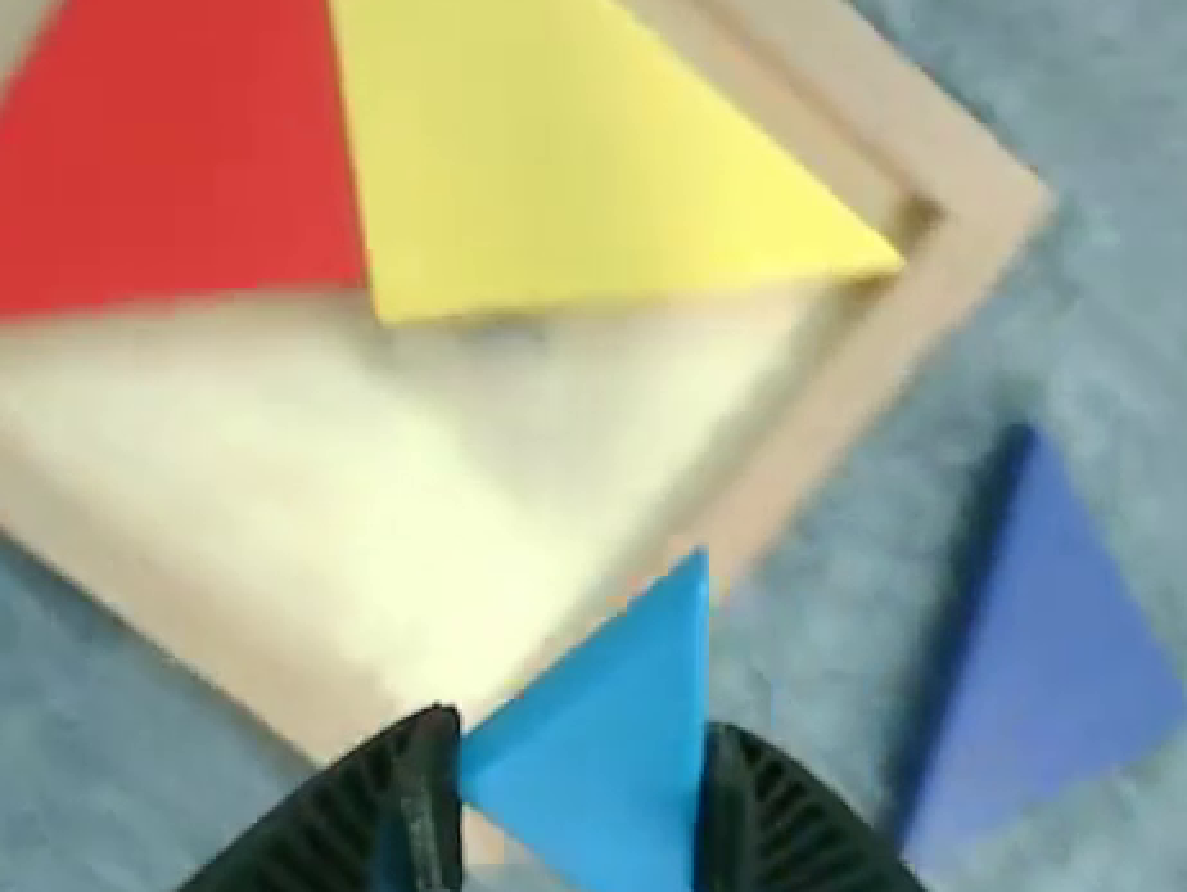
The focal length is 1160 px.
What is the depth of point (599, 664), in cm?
11.5
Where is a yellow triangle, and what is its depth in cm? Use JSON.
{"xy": [540, 155], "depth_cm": 14.5}
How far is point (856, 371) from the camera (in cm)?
15.2
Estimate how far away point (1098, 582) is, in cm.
15.6
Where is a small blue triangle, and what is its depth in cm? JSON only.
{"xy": [1067, 690], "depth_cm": 15.9}
